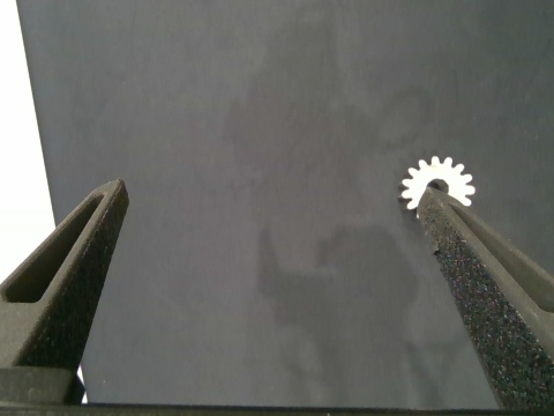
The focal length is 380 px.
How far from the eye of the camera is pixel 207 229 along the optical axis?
14.14 inches

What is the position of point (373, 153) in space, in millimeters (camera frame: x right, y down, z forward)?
(83, -48, 334)

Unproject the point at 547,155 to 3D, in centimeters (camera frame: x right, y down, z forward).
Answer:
(21.0, -4.1, 31.1)

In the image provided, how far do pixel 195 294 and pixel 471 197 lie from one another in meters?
0.26

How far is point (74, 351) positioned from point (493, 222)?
1.056 ft

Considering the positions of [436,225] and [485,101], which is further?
[485,101]

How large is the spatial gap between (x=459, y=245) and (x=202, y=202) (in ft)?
0.93

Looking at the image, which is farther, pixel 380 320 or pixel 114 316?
pixel 114 316

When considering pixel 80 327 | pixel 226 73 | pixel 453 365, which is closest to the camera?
pixel 80 327

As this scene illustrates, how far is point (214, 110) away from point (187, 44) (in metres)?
0.07

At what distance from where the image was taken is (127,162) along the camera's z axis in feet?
1.23

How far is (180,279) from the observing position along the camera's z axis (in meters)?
0.36

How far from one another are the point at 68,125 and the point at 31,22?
134 millimetres

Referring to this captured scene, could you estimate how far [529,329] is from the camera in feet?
0.26

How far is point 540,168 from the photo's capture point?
1.021 ft

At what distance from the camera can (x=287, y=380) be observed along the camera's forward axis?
34.2 cm

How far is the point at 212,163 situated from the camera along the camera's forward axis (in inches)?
14.15

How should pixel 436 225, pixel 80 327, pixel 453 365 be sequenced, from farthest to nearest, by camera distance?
pixel 453 365
pixel 436 225
pixel 80 327

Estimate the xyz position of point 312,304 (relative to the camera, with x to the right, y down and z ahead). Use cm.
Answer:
(3.1, 8.6, 34.0)

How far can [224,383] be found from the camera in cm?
35.2

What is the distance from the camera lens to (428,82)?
0.33 m

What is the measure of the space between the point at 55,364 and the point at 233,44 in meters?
0.34

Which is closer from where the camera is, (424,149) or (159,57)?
(424,149)
